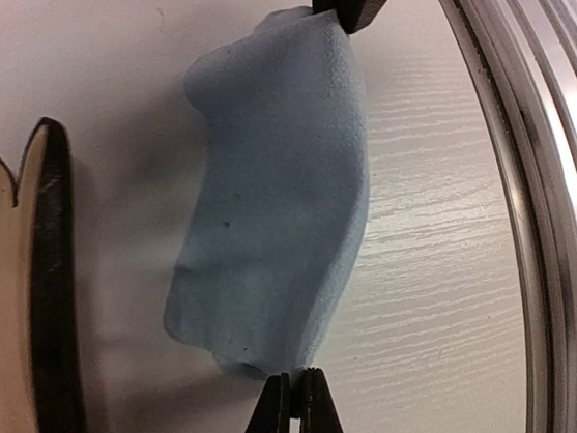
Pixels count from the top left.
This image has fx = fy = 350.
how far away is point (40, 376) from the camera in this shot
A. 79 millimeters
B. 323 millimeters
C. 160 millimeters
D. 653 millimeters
A. 79 millimeters
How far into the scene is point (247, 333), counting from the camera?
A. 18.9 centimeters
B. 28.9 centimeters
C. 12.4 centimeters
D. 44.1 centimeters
C. 12.4 centimeters
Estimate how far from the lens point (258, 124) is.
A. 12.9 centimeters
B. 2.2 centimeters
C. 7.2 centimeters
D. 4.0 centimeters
A. 12.9 centimeters
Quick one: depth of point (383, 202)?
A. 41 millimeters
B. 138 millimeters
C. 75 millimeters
B. 138 millimeters
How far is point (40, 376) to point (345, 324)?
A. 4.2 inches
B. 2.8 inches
A. 4.2 inches
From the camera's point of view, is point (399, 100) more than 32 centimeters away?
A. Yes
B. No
B. No
